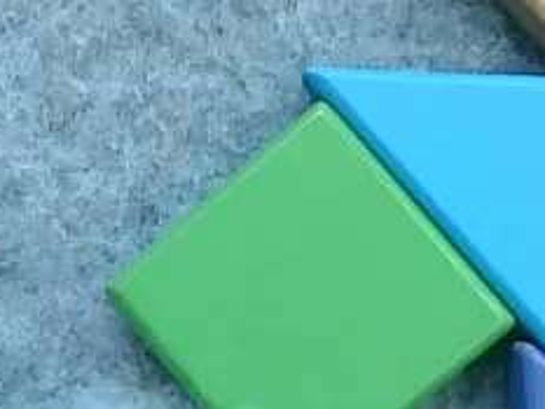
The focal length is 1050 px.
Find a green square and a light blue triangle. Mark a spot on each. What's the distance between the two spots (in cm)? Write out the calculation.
Green square: pixel (307, 302), depth ≈ 12.1 cm
Light blue triangle: pixel (490, 150), depth ≈ 12.1 cm
Difference in the image plane ≈ 2.7 cm
Depth difference = 12.1 − 12.1 = 0.0 cm
Distance = √(difference in the image plane² + depth difference²) = √(2.7² + 0.0²) = 2.7 cm
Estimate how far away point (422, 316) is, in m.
0.120
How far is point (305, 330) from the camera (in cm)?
12.0
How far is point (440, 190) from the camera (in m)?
0.121
